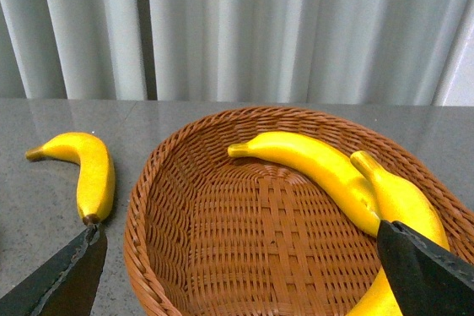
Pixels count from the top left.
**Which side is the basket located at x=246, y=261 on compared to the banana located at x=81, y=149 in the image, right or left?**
right

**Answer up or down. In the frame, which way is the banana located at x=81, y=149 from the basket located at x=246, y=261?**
up

